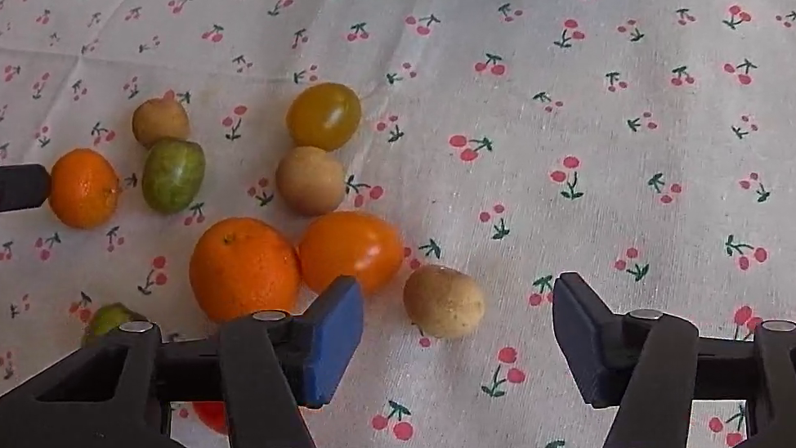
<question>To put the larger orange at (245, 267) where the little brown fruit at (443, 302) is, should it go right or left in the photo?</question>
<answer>right</answer>
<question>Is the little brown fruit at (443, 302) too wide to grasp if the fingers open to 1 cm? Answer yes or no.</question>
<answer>Yes</answer>
